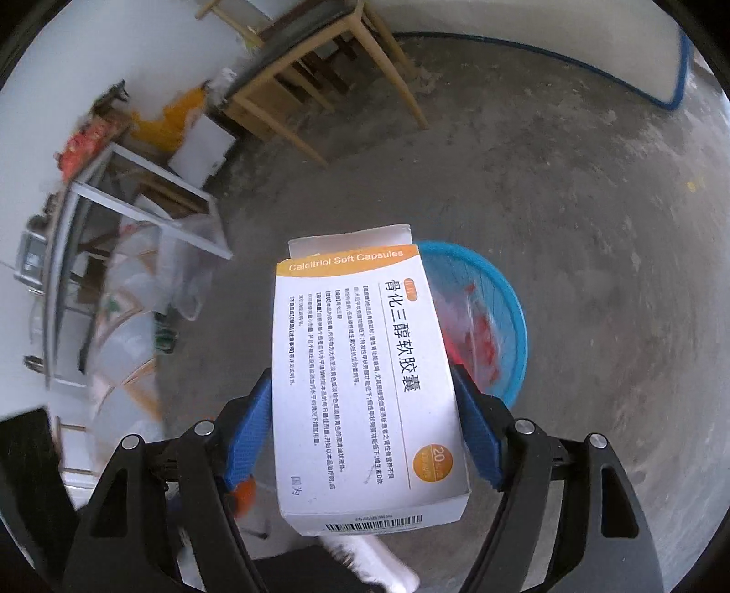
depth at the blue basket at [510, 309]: 0.253 m
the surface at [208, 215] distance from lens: 1.150 m
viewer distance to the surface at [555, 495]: 0.303 m
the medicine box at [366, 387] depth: 0.101 m
